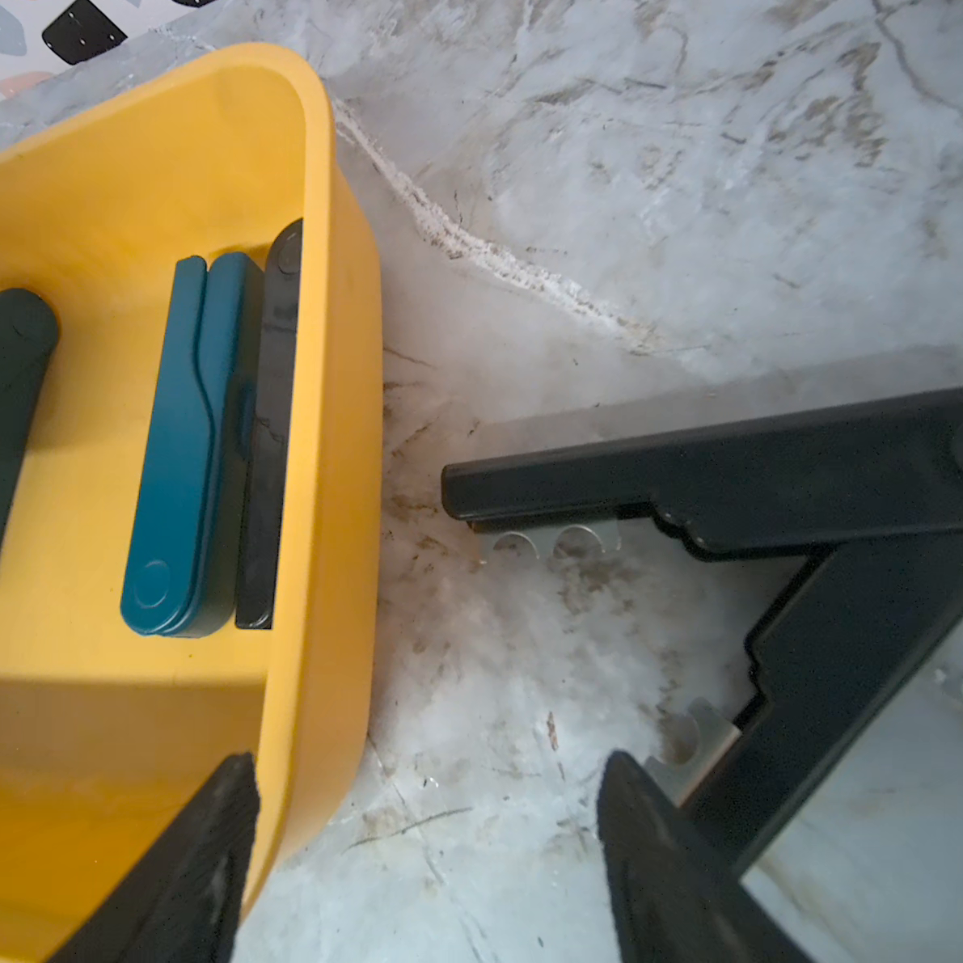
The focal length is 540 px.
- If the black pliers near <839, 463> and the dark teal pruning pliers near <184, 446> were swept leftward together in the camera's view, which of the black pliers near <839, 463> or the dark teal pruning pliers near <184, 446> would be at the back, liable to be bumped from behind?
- the black pliers
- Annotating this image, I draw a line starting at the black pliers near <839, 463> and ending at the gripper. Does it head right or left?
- left
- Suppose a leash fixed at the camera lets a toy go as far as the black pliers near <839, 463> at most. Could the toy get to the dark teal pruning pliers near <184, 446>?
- no
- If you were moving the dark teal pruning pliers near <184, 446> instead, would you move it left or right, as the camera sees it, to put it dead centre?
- right
